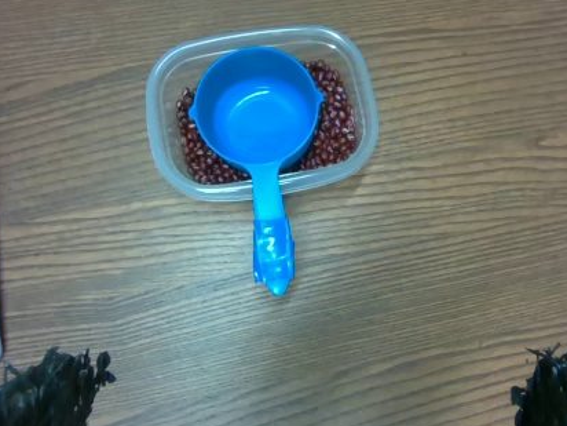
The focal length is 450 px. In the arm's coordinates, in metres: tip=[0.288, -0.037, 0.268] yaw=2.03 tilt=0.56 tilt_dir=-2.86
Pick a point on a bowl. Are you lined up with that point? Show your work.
Bowl: pixel (313, 43)
Spot straight below the gripper: (279, 300)
Error right in the picture ~ 0.022 m
Error up in the picture ~ 0.193 m
Picture right, in the arm's axes = (cos(yaw), sin(yaw)) = (cos(2.03), sin(2.03)) = (-0.443, 0.896)
Picture up, in the arm's axes = (-sin(yaw), cos(yaw)) = (-0.896, -0.443)
Move = error right * picture right + error up * picture up = 0.022 * (-0.443, 0.896) + 0.193 * (-0.896, -0.443) = (-0.183, -0.066) m
Goal = tip + move = (0.288, -0.037) + (-0.183, -0.066) = (0.105, -0.103) m
Distance to move = sqrt((-0.183)**2 + (-0.066)**2) = 0.195 m
Lined up (within 0.02 m)? 0.195 >= 0.02, so no
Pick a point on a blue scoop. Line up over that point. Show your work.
Blue scoop: pixel (255, 112)
Spot straight below the gripper: (279, 300)
Error right in the picture ~ -0.021 m
Error up in the picture ~ 0.149 m
Picture right, in the arm's axes = (cos(yaw), sin(yaw)) = (cos(2.03), sin(2.03)) = (-0.443, 0.896)
Picture up, in the arm's axes = (-sin(yaw), cos(yaw)) = (-0.896, -0.443)
Move = error right * picture right + error up * picture up = -0.021 * (-0.443, 0.896) + 0.149 * (-0.896, -0.443) = (-0.124, -0.085) m
Goal = tip + move = (0.288, -0.037) + (-0.124, -0.085) = (0.164, -0.122) m
Distance to move = sqrt((-0.124)**2 + (-0.085)**2) = 0.150 m
Already lined up (within 0.02 m)? 0.150 >= 0.02, so no
